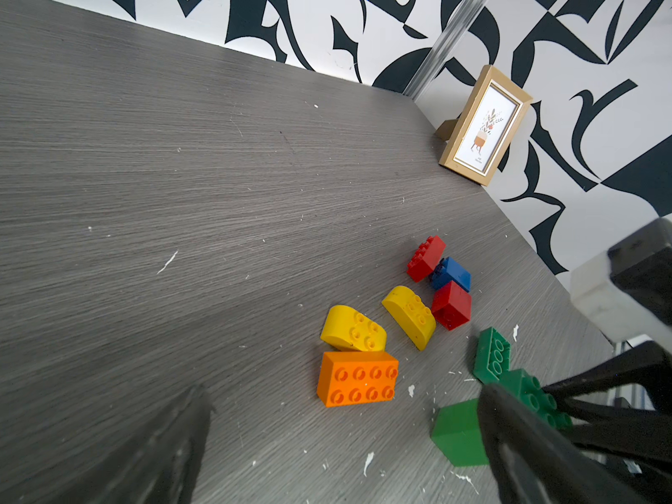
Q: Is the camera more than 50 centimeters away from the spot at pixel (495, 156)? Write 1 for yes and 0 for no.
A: 1
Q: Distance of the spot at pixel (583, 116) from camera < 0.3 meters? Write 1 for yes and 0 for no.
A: 0
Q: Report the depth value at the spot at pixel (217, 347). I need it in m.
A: Around 0.210 meters.
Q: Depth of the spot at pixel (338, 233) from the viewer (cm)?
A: Maybe 33.9 centimeters.
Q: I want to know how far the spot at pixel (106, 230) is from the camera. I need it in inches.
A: Close to 8.5 inches.
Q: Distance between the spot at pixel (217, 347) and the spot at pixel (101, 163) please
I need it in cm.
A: Roughly 17.9 centimeters in a straight line.
